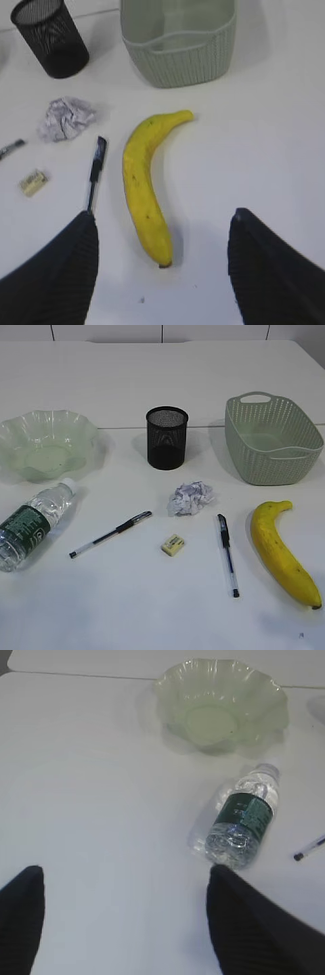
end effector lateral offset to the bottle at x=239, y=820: right 13.8 cm
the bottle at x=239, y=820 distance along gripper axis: 26.2 cm
